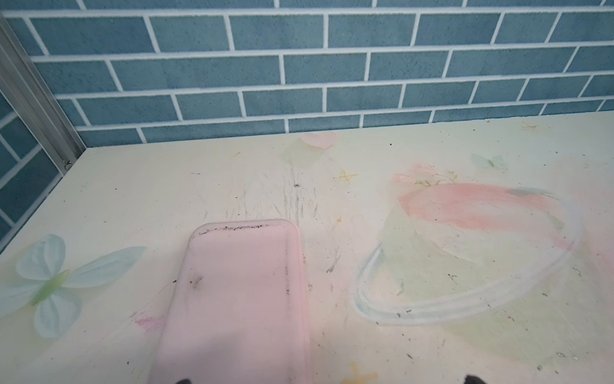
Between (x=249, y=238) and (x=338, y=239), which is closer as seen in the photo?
(x=249, y=238)

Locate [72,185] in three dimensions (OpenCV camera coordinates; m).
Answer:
(-0.273, -0.005, 0.342)

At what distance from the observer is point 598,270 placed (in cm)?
21.5

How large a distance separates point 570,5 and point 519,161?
23.0 cm

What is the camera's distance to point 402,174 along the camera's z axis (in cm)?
33.3

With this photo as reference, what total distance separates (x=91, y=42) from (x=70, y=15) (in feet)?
0.083

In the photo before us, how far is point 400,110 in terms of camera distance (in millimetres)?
463

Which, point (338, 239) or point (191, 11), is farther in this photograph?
point (191, 11)

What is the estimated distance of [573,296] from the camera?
0.643ft

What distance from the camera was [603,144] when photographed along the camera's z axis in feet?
1.245

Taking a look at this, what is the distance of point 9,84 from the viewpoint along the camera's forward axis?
367 mm

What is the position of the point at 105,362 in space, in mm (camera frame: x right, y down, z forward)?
(-136, 108, 179)

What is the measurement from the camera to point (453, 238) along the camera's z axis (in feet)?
0.815

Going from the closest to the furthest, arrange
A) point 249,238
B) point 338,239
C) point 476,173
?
1. point 249,238
2. point 338,239
3. point 476,173

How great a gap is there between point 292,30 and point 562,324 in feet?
1.335

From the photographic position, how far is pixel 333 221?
27.5cm

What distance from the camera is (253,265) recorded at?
0.199 metres

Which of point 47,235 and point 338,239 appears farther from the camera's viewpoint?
point 47,235

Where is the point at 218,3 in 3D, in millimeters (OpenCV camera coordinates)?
(-102, -203, 361)

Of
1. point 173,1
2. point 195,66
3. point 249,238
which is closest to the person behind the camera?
point 249,238

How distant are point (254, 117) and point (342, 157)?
6.18 inches

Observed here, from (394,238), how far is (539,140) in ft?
1.039

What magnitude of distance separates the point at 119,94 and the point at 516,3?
0.551 meters
